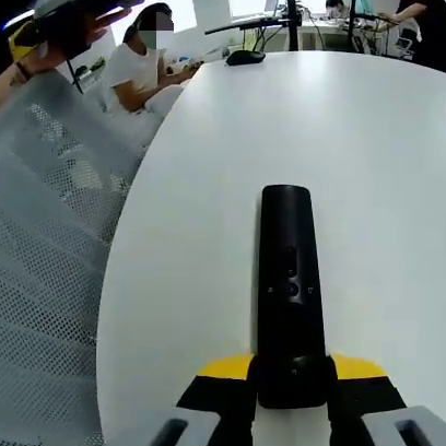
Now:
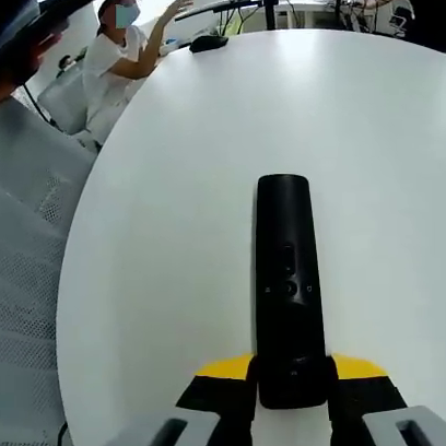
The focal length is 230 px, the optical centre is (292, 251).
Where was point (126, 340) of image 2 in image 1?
[208, 339]
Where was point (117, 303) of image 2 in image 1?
[195, 297]
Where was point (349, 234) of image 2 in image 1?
[427, 232]
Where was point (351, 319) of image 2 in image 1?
[440, 301]
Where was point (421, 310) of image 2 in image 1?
out of view
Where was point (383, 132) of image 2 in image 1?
[432, 151]
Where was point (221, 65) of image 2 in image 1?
[266, 78]
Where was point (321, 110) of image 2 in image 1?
[379, 129]
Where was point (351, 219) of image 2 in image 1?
[426, 220]
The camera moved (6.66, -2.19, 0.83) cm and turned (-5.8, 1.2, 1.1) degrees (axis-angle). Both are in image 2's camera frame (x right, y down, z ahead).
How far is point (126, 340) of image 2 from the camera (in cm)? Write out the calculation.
Match in image 1: (208, 339)
Lens distortion: too large to triangulate
Depth by eye ≈ 12.6 cm
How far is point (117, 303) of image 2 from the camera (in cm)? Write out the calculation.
Match in image 1: (195, 297)
Lens distortion: too large to triangulate
Depth by eye ≈ 13.6 cm
